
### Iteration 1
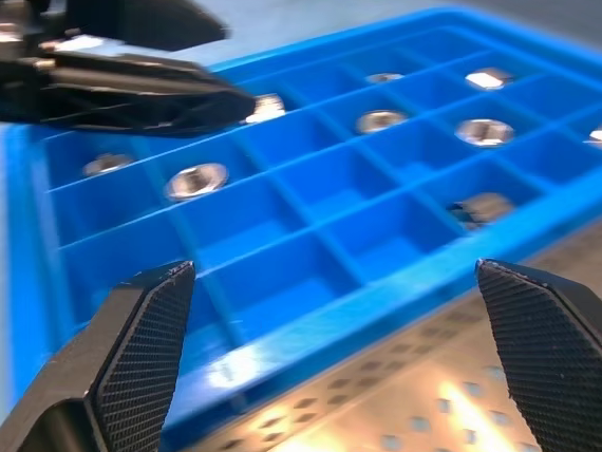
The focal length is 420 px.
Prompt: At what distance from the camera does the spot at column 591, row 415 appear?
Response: Approx. 66 mm

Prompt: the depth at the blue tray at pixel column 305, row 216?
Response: Approx. 202 mm

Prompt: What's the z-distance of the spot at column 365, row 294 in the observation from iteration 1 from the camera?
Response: Approx. 148 mm


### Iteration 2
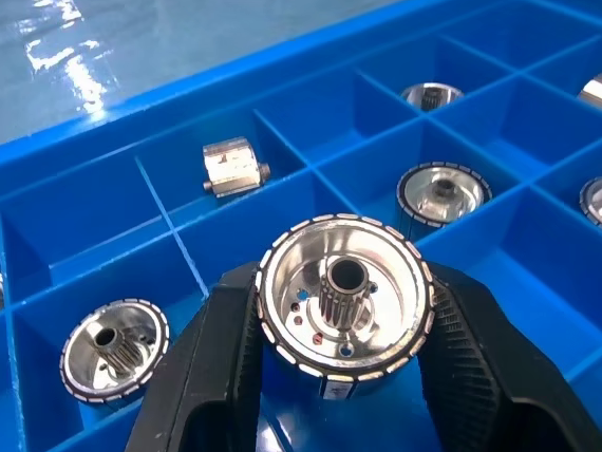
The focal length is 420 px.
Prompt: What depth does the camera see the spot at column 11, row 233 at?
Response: Approx. 142 mm

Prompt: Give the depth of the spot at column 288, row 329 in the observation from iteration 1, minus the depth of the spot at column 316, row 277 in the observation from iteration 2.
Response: 50 mm

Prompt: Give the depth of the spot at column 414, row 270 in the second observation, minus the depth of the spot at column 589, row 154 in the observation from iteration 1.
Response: -131 mm

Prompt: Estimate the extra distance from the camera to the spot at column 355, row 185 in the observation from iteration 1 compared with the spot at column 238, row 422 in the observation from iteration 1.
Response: Approx. 105 mm

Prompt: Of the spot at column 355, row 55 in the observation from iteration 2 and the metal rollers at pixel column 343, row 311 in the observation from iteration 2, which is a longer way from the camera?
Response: The spot at column 355, row 55 in the observation from iteration 2

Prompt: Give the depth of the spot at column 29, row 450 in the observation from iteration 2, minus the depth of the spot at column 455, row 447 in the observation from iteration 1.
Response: -69 mm

